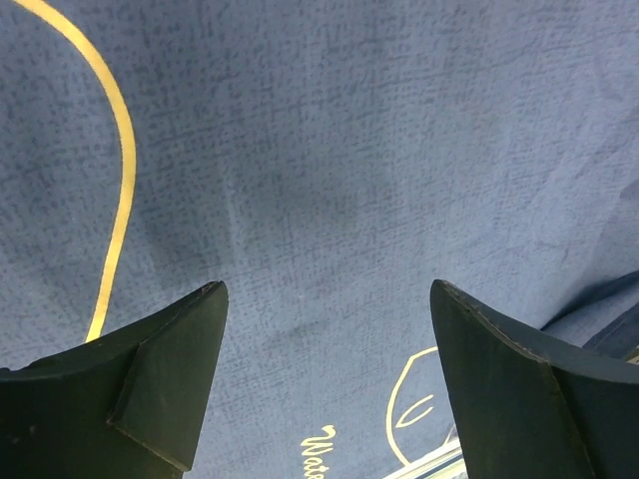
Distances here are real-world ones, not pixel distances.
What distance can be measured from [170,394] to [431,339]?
190 millimetres

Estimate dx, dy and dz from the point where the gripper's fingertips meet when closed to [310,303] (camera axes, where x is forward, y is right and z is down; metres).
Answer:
(0.037, -0.008, 0.011)

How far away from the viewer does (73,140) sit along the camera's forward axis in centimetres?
10.9

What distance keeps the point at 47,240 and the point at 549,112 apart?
212 millimetres

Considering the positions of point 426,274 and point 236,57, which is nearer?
point 236,57

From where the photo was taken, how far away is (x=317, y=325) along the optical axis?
197 mm

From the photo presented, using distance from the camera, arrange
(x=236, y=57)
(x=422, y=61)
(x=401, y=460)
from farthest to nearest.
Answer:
(x=401, y=460), (x=422, y=61), (x=236, y=57)

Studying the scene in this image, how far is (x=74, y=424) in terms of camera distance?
6.1 centimetres

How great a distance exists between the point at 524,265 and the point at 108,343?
0.241 m

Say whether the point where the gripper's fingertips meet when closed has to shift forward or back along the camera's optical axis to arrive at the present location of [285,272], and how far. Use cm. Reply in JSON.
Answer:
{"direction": "forward", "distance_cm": 2.0}

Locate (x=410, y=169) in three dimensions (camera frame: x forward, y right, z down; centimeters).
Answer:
(16.7, 3.7, -3.0)

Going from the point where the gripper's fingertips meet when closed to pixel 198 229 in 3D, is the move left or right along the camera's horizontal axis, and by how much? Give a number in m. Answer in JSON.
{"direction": "left", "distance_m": 0.047}

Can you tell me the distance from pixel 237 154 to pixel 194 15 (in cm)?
4.2

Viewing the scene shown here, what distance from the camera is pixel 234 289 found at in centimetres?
16.3

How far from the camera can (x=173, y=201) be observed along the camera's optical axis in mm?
132

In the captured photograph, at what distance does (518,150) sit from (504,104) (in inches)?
1.17

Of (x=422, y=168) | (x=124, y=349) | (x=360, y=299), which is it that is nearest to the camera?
(x=124, y=349)

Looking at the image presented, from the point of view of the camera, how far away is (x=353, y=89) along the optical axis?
0.447 ft

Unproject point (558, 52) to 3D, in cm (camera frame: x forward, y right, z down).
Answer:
(16.5, 10.0, -8.0)

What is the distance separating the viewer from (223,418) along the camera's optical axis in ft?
0.674

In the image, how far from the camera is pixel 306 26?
0.118 metres

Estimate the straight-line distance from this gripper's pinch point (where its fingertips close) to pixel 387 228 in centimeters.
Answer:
4.9

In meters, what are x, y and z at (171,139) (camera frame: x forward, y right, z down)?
(0.120, -0.048, -0.031)

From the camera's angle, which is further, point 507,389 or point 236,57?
point 236,57

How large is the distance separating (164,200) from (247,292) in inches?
2.17

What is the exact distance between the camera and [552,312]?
0.306 meters
